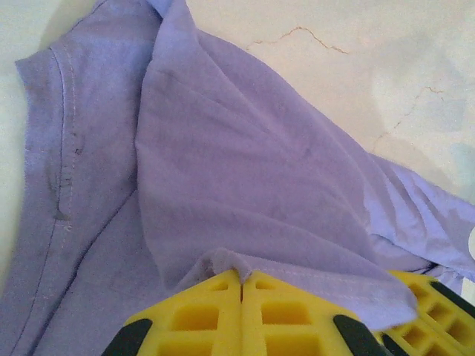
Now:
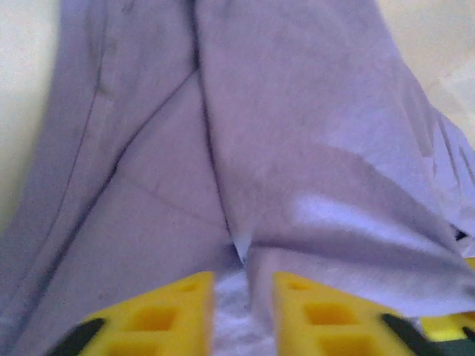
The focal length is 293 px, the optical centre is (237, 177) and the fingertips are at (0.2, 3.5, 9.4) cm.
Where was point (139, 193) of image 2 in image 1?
[97, 290]
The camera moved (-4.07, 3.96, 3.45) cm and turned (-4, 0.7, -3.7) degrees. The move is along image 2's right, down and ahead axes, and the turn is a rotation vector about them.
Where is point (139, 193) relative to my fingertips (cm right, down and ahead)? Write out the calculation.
Match in image 1: (97, 290)
Lens distortion: small
With the camera's turn undone = (97, 290) rotated by (4, -0.7, 3.7) degrees = (90, 259)
Parallax in y = 259 - 193 = 66 px
Pixels from centre = 259 - 177 = 82 px
Depth = (focal length * move down - pixels from centre * move ahead) / parallax = (293 * 3.96 - 82 * 3.45) / 66 = (1160.28 - 282.9) / 66 = 877.38 / 66 = 13.3 cm
Right of the camera = (x - centre x) * depth / focal length = (139 - 237) * 13.3 / 293 = -4.4 cm
Down from the camera = (y - centre y) * depth / focal length = (193 - 177) * 13.3 / 293 = 0.7 cm
Offset = (right, down, depth) - fingertips = (-4.4, 0.7, 13.3) - (0.2, 3.5, 9.4) = (-4.6, -2.8, 3.9) cm
If I closed now, would that point be between the fingertips? no
